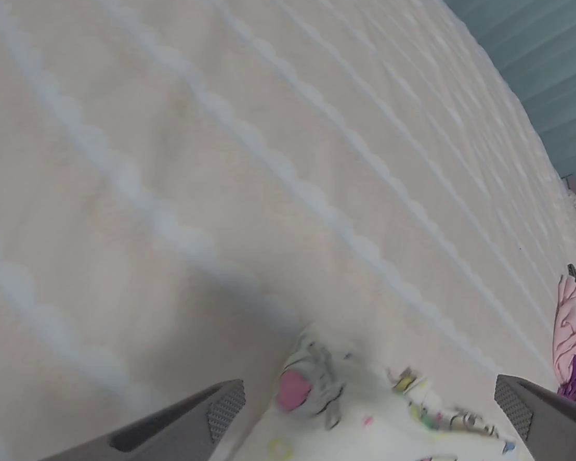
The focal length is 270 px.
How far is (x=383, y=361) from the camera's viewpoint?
168 mm

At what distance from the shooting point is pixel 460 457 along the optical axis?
0.119m

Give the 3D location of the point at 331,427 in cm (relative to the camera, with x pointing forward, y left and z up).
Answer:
(10.2, -1.4, -8.8)

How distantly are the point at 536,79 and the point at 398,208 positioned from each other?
51.91 inches

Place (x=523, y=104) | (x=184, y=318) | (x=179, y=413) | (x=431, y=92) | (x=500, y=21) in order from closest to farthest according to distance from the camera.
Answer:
(x=179, y=413)
(x=184, y=318)
(x=431, y=92)
(x=500, y=21)
(x=523, y=104)

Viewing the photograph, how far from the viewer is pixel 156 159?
15.1cm

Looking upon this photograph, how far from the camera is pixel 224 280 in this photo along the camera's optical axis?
0.147 m

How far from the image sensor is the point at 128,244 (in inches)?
5.24

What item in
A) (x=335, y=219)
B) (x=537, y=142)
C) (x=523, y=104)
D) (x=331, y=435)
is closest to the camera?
(x=331, y=435)

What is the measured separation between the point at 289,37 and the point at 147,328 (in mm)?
257

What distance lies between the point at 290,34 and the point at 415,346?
0.986 feet

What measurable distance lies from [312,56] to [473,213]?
25.7cm

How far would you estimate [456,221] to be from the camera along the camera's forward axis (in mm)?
256

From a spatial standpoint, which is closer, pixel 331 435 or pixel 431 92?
pixel 331 435

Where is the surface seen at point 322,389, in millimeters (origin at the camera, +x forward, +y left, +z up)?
(114, -13, -74)

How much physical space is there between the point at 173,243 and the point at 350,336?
11.9cm

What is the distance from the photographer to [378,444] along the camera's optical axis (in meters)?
0.103

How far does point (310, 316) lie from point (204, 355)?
0.064 metres

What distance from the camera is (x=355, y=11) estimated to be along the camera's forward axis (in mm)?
309

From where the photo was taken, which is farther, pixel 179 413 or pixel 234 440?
pixel 234 440

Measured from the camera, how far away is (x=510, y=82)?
0.877m

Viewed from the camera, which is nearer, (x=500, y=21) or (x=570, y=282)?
(x=570, y=282)

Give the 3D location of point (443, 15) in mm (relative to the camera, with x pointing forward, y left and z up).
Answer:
(554, -381, 618)
